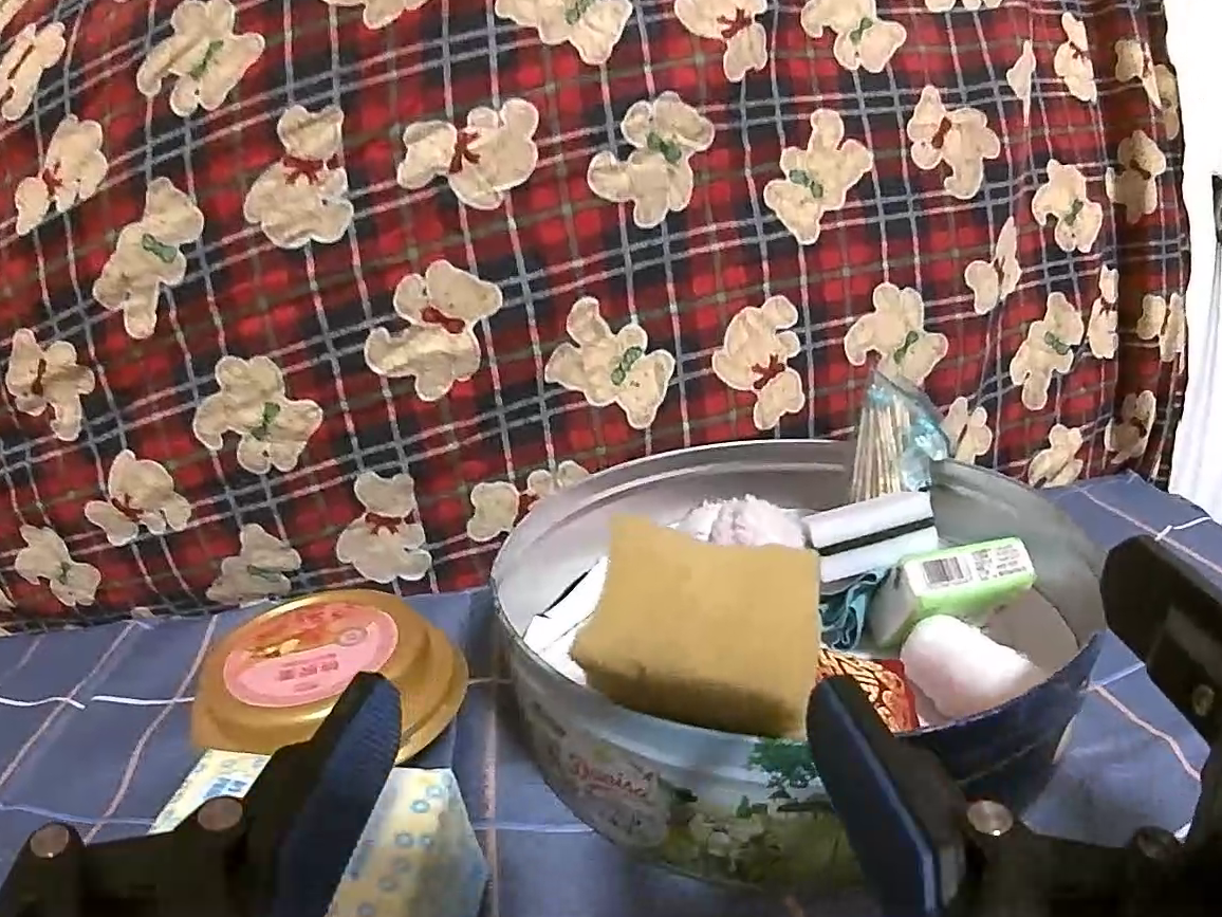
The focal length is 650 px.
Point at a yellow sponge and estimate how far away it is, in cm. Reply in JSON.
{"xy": [697, 633], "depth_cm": 14.9}
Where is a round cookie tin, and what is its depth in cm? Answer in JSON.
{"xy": [279, 671], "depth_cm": 22.3}
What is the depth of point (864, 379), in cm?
38.7
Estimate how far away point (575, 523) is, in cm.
34.2
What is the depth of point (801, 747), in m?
0.15
